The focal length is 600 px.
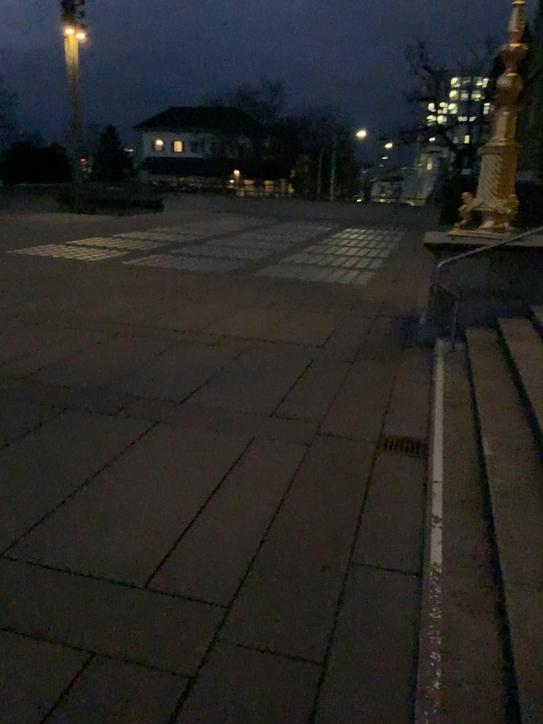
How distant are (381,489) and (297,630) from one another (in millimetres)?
1322

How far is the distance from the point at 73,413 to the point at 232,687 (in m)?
2.76

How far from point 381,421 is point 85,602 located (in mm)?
2665

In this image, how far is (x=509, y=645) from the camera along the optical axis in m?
2.14

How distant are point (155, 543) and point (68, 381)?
240 centimetres

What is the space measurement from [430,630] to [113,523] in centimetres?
163

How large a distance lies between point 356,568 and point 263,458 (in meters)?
1.22

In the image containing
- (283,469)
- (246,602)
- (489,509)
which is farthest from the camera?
(283,469)

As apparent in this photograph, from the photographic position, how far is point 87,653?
7.41 ft

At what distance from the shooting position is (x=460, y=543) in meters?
2.78

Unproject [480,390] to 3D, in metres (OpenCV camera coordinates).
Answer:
(1.59, 0.27, 4.55)

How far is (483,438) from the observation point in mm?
3789

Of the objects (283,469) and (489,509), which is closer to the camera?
(489,509)

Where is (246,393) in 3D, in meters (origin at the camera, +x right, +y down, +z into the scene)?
(-0.20, 0.32, 4.98)

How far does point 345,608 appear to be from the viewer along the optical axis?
2.56m

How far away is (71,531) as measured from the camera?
9.86ft

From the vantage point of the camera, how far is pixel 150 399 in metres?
4.77

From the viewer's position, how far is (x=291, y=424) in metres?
4.45

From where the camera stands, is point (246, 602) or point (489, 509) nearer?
point (246, 602)

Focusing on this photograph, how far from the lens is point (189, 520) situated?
3158mm

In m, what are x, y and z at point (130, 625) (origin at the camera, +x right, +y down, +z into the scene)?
(-0.56, 1.08, 2.41)

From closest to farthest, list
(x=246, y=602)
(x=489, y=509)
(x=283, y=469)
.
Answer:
(x=246, y=602) → (x=489, y=509) → (x=283, y=469)
